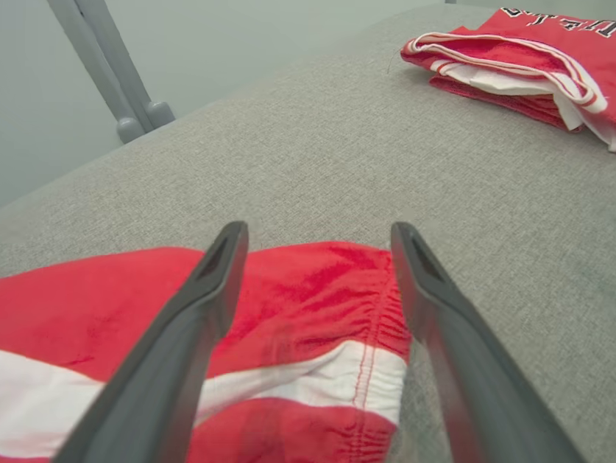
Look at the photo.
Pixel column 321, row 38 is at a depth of 78.0cm.
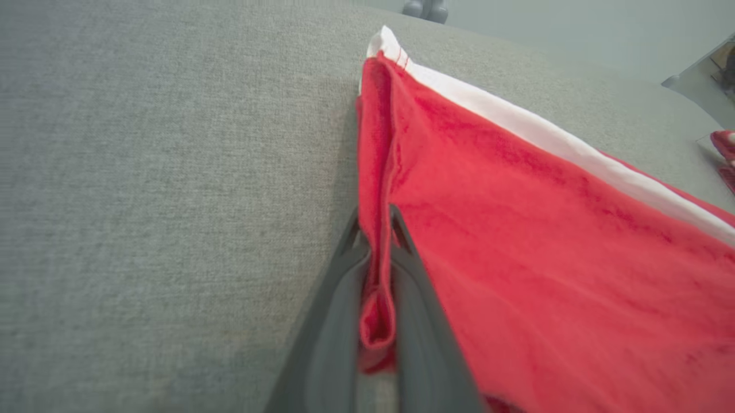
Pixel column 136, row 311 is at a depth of 8.8cm.
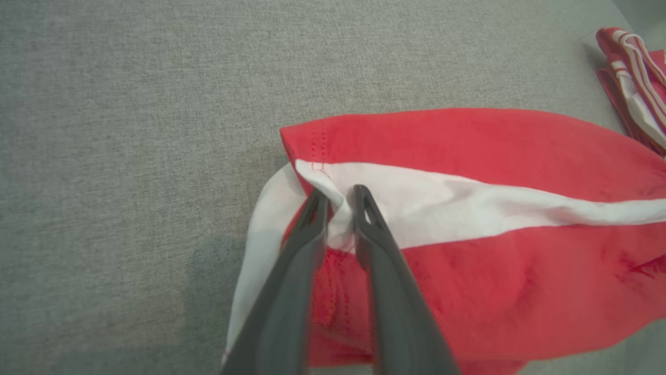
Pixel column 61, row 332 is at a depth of 8.9cm.
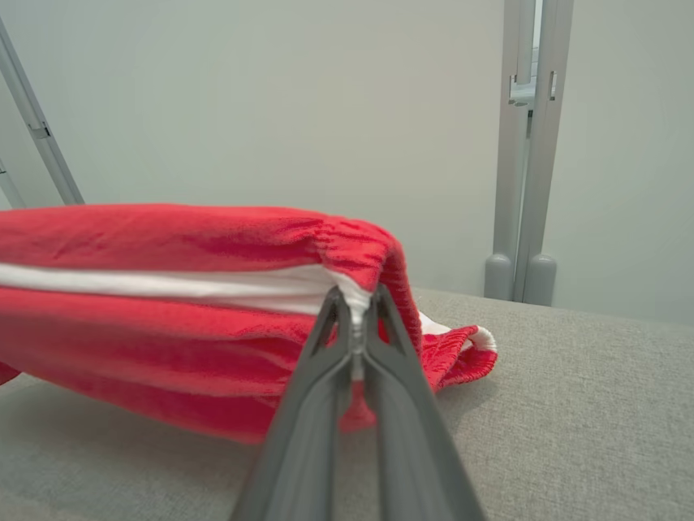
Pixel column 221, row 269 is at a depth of 13.4cm.
